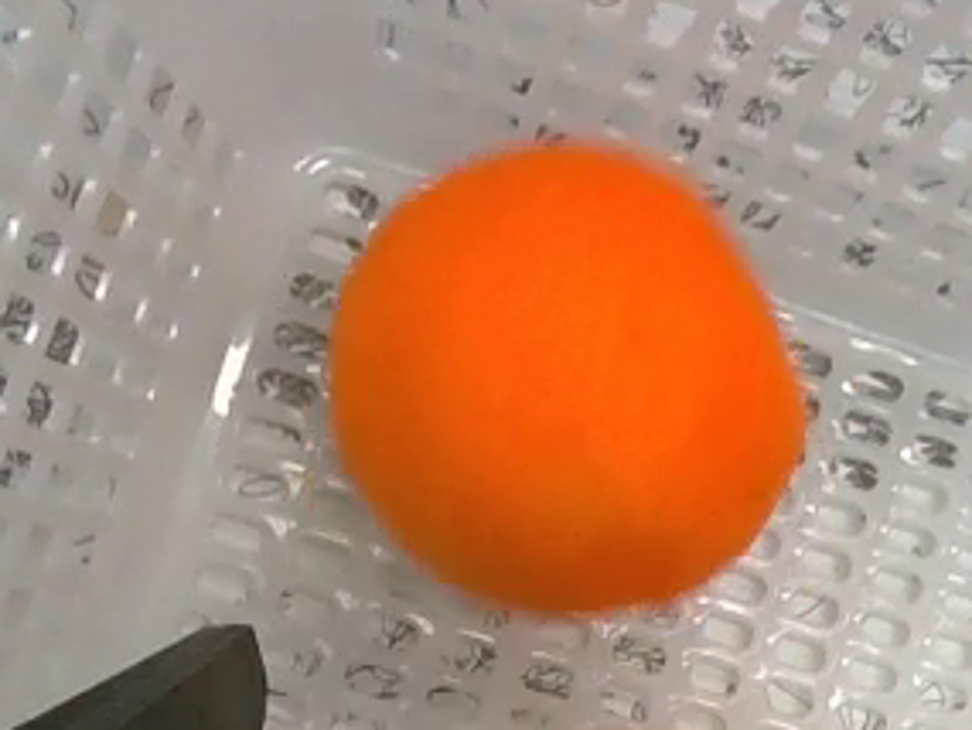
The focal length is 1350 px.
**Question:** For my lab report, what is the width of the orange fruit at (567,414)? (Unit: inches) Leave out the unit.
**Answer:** 3

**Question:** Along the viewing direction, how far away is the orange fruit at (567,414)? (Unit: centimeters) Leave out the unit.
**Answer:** 19

